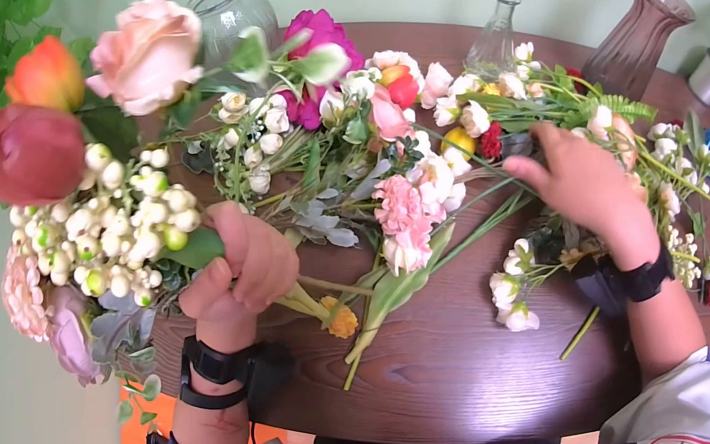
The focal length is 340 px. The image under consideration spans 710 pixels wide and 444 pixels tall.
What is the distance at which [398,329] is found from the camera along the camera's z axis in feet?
1.10

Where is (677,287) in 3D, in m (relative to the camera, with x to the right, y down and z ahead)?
(0.279, 0.059, 0.195)

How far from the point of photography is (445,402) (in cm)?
29.8

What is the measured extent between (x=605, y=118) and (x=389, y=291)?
0.29 metres

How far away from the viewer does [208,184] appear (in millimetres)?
419

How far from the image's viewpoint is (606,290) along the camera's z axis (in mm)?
250

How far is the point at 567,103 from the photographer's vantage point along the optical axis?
1.133 ft

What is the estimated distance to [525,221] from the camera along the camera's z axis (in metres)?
0.36

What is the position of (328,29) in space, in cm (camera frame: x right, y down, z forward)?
(-3.6, -21.8, 34.7)

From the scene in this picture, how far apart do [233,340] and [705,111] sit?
2.947 ft

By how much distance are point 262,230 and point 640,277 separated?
0.973 feet

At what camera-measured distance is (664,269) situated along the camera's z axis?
0.20 m

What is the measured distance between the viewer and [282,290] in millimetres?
227

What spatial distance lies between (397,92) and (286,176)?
16.8cm

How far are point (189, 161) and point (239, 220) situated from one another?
295 millimetres

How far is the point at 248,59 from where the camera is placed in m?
0.12

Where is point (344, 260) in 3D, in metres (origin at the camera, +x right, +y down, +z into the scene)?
(-0.012, 0.041, 0.370)

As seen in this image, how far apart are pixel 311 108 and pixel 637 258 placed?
363mm
